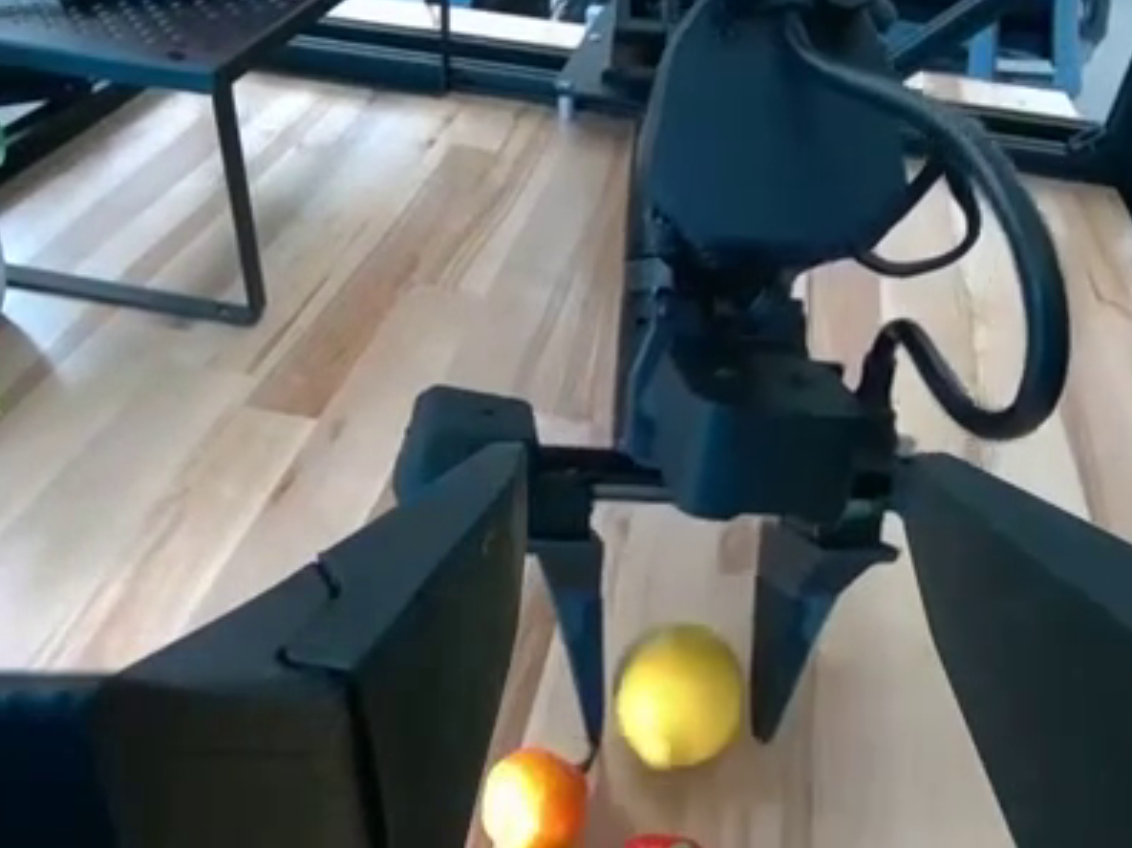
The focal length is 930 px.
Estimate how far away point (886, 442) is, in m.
0.240
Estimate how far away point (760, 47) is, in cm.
21.6
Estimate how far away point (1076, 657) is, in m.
0.072
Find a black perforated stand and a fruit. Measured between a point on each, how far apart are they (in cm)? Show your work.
Black perforated stand: at (181, 47), depth ≈ 41.7 cm
Fruit: at (677, 697), depth ≈ 29.0 cm
Offset in the image plane ≈ 32.7 cm
Depth offset = 41.7 − 29.0 = 12.7 cm
Distance = √(offset in the image plane² + depth offset²) = √(32.7² + 12.7²) = 35.1 cm
